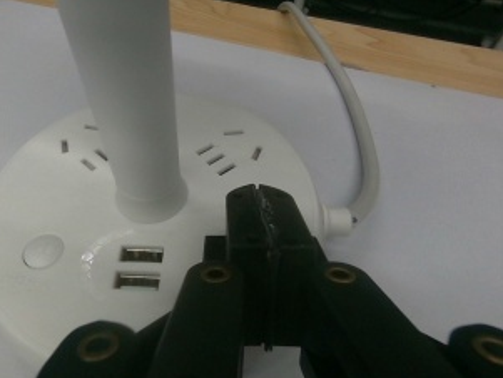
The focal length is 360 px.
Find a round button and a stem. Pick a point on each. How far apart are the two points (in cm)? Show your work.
Round button: pixel (42, 250), depth ≈ 11.2 cm
Stem: pixel (126, 107), depth ≈ 8.6 cm
Offset across the image ≈ 5.0 cm
Depth offset = 11.2 - 8.6 = 2.6 cm
Total distance = √(offset across the image² + depth offset²) = √(5.0² + 2.6²) = 5.6 cm
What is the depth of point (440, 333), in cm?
12.7
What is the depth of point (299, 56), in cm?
27.5
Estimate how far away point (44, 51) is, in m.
0.230
